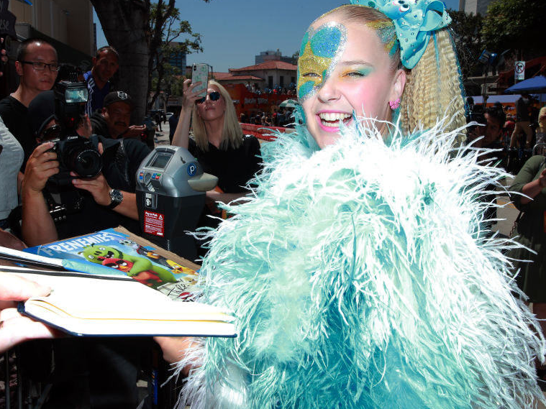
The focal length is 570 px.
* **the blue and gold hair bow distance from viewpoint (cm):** 95.6
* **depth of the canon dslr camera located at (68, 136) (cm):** 135.6
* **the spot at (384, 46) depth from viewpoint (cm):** 94.1
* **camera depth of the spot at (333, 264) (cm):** 74.6
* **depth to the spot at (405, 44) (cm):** 94.4
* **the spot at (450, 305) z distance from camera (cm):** 74.8
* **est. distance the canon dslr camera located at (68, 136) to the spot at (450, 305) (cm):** 95.8
